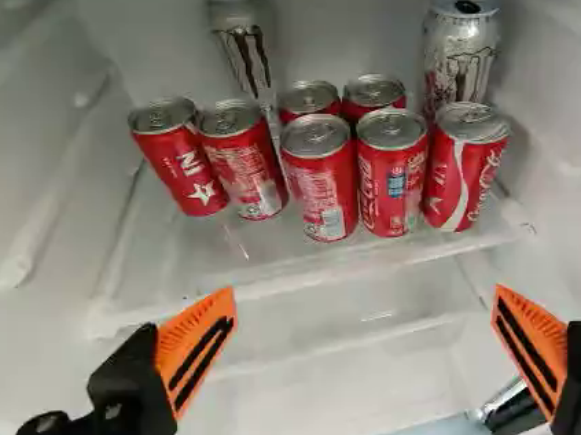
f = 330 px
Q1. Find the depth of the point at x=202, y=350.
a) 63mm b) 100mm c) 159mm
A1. c

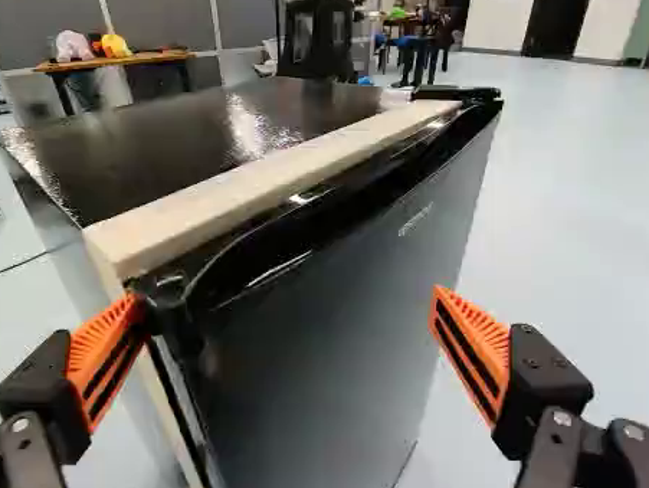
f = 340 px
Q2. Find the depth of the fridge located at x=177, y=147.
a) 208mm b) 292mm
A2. b

